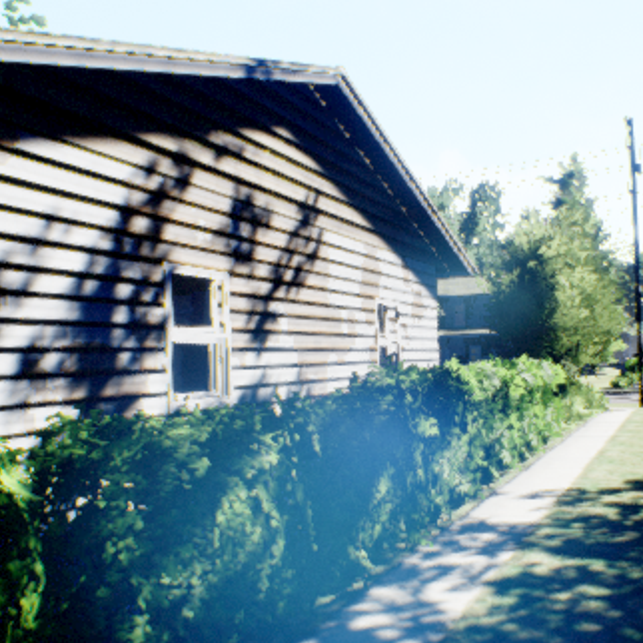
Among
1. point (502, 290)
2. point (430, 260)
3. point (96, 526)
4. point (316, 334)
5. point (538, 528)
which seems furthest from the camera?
point (502, 290)

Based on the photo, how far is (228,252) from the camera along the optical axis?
321 inches

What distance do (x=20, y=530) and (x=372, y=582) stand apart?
3.85 metres

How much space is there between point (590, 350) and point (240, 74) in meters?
13.6

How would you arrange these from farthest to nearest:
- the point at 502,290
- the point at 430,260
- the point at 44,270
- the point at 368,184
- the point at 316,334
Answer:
the point at 502,290, the point at 430,260, the point at 368,184, the point at 316,334, the point at 44,270

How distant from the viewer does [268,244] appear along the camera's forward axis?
886cm

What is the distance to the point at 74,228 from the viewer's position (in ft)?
20.8

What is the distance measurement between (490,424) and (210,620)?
7128 millimetres

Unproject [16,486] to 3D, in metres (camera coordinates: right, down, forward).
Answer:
(-1.67, 0.94, 3.92)

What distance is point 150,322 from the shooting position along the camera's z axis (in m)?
7.01

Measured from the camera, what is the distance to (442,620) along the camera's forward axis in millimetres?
5527

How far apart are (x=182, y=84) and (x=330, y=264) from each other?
351 centimetres

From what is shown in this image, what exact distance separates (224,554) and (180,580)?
62 centimetres

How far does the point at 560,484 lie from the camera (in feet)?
35.6

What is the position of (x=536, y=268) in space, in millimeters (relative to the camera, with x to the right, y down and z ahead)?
(6260, -1542, 17826)

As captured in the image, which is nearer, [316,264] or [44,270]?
[44,270]

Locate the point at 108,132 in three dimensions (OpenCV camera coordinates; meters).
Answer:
(-1.98, -1.81, 6.75)

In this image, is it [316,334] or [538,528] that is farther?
[316,334]

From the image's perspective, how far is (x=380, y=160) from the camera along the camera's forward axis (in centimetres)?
1148

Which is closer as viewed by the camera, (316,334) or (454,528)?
(454,528)

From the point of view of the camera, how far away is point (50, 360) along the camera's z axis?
602cm

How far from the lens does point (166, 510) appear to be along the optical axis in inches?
192

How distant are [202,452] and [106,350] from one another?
6.90 feet
